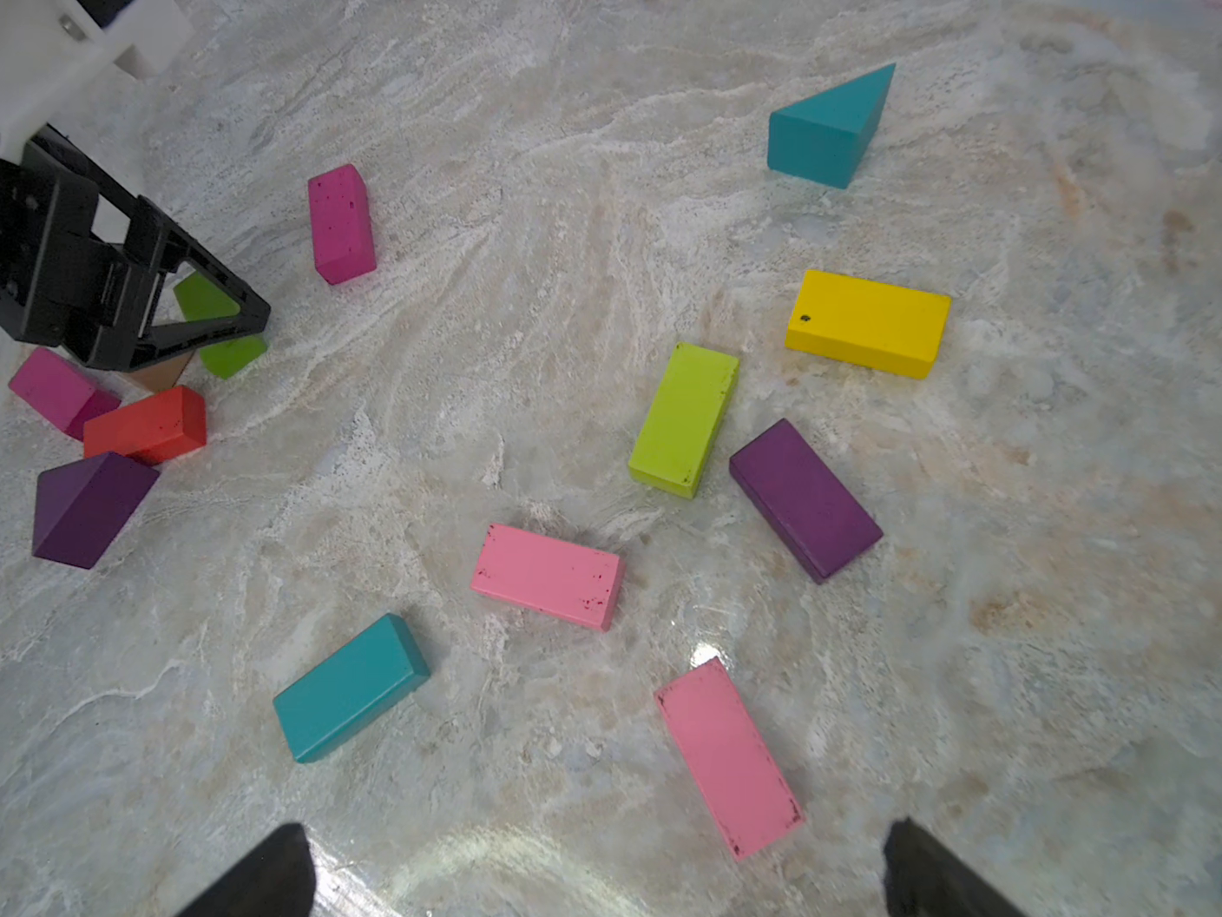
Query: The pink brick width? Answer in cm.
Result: 2.9
